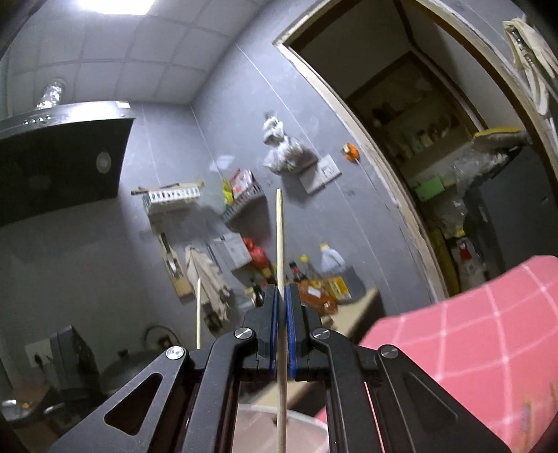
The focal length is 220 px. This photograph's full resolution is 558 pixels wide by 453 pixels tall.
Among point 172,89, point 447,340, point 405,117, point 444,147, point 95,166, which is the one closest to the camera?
point 447,340

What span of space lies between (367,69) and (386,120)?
1.806 ft

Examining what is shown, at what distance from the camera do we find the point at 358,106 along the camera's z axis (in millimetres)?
1845

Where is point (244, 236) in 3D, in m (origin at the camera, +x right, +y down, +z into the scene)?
(-0.183, 0.051, 1.174)

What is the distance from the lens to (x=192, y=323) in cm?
78.2

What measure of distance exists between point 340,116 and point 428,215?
4.571 ft

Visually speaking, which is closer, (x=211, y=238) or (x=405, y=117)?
(x=211, y=238)

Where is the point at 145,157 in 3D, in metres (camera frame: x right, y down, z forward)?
(-0.704, -0.373, 0.968)

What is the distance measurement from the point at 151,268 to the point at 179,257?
0.14 m

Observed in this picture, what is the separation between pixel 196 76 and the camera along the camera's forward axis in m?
1.17

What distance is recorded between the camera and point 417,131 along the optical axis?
61.22 inches

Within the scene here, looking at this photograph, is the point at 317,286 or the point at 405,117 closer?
the point at 317,286

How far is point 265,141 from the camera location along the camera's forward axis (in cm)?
88.1

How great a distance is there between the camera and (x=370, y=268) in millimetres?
790

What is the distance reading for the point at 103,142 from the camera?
501 millimetres

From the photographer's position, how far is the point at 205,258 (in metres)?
0.95

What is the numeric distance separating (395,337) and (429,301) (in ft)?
1.44

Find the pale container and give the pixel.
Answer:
(256,434)
